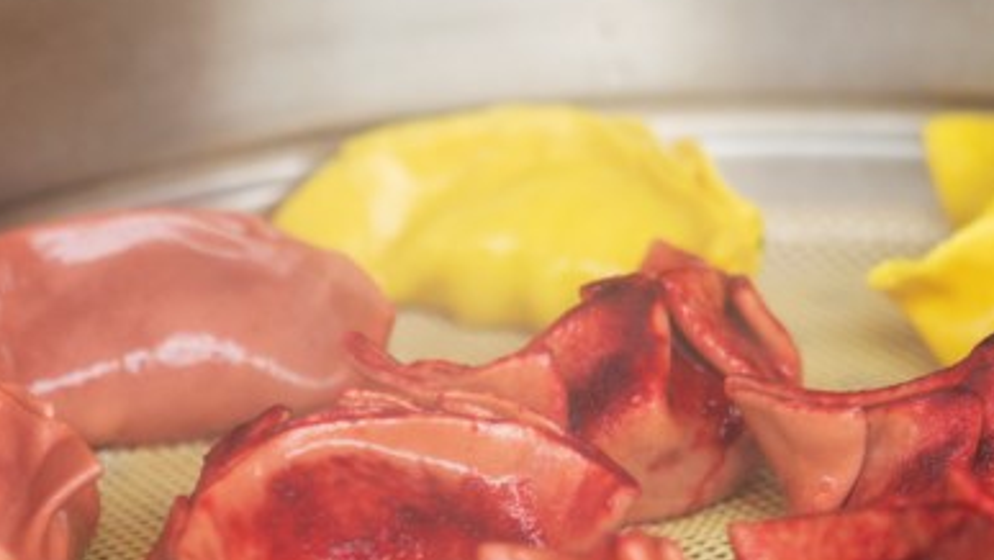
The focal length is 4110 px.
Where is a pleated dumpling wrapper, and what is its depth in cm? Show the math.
Position in the image: (517, 209)
Endpoints: (276, 214), (753, 209)
Apparent span = sqrt((753 - 276)^2 + (214 - 209)^2) = 477 px
True span: about 8.5 cm
Depth = focal length * true span / apparent span = 4110 * 8.5 / 477 = 73.2 cm
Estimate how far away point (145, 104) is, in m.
0.744
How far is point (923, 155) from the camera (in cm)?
76.7
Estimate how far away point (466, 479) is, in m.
0.629
